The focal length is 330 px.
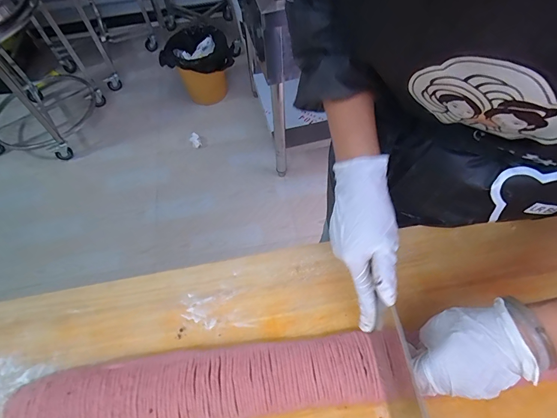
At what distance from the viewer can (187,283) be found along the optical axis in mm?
451

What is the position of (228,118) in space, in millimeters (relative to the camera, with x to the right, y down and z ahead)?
(-277, -496, 1826)

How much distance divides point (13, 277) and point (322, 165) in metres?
1.371

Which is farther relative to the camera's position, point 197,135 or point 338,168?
point 197,135

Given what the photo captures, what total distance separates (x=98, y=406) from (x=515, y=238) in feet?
1.824

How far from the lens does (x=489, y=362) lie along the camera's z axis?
0.282 metres

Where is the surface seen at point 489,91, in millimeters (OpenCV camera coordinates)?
(145, -80, 228)

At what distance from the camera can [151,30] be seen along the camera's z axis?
7.190 feet

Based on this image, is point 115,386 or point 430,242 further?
point 430,242

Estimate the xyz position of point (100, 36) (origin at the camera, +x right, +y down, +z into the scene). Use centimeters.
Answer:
(-110.8, -107.6, 206.8)

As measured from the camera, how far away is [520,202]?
396 mm

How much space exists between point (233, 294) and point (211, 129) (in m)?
1.477

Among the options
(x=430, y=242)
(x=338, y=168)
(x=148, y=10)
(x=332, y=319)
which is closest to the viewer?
(x=338, y=168)

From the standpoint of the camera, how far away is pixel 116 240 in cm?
142.8

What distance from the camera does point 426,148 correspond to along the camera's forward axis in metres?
0.417

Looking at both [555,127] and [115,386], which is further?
[115,386]

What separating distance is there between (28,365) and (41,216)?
1.344 meters

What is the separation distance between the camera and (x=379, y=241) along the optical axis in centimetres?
31.9

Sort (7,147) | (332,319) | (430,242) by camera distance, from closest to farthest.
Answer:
(332,319), (430,242), (7,147)

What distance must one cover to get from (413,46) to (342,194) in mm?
154

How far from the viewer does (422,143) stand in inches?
16.42

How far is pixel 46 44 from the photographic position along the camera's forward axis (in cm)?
215.9

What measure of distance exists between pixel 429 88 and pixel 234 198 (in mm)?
1326
